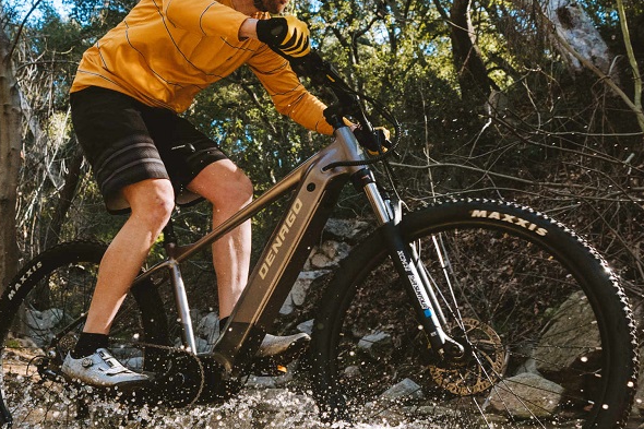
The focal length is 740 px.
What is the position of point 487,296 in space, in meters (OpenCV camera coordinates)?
(1.18, 0.58, 5.17)

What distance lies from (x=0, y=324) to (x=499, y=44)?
6.65 metres

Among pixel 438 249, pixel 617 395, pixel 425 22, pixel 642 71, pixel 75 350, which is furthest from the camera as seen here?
pixel 425 22

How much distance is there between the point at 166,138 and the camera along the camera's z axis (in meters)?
3.31

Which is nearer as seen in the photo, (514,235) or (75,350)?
(514,235)

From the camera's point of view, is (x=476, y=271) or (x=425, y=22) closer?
(x=476, y=271)

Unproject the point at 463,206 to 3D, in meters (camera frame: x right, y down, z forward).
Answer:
(0.49, -0.03, 2.55)

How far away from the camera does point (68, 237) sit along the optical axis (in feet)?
37.4

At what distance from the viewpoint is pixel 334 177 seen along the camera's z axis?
9.36 feet

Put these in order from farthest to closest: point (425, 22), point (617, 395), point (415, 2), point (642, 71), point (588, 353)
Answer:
point (415, 2), point (425, 22), point (642, 71), point (588, 353), point (617, 395)

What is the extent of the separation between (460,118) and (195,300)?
18.5 feet

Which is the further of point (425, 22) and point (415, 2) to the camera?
point (415, 2)

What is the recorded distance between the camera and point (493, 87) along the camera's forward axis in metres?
10.7

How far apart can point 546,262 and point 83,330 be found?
2.76 meters

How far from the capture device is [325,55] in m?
13.8

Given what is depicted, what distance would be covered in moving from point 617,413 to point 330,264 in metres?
7.15

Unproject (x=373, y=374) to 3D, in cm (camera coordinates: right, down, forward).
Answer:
(22, 67, 309)

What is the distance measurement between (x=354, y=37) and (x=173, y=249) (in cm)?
1187

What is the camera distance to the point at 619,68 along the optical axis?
9.34 meters

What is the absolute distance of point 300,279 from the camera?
9.22 metres

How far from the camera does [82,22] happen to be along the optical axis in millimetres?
15376

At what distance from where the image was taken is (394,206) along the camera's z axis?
107 inches

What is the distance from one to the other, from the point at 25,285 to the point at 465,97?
312 inches
